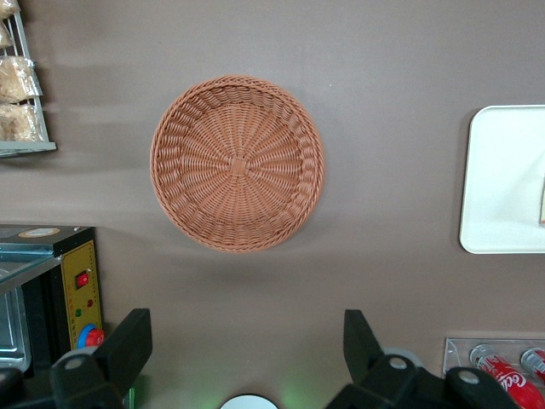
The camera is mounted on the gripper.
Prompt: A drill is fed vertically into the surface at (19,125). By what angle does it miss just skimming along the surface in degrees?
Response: 83 degrees.

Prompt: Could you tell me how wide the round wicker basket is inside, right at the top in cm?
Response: 27 cm.

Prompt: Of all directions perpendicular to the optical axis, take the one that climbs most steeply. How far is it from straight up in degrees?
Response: 79 degrees.

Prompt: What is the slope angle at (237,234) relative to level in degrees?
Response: 48 degrees.

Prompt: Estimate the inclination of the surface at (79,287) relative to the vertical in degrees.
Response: 1 degree.

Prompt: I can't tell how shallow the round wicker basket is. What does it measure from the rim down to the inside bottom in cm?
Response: 4 cm.

